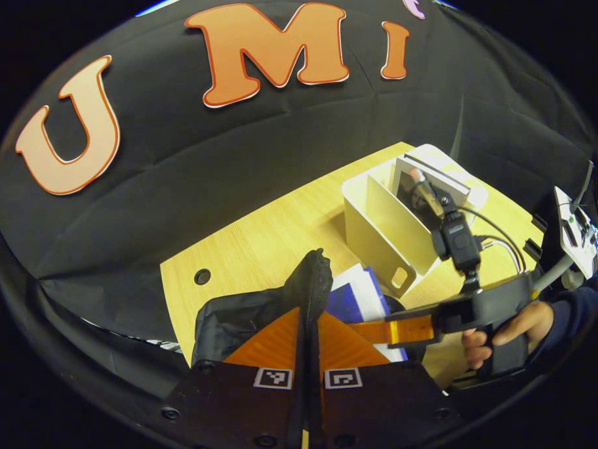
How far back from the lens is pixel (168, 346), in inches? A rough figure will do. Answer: 29in or so.
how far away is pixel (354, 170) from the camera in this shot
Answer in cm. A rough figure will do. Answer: The camera is 73cm from pixel (354, 170).
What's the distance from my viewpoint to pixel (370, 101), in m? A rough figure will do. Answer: It's roughly 0.54m from the lens.
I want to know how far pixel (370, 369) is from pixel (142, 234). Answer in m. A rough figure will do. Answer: Close to 0.61m.
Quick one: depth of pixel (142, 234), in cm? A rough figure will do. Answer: 46cm, roughly.
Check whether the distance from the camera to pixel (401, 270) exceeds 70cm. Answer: no
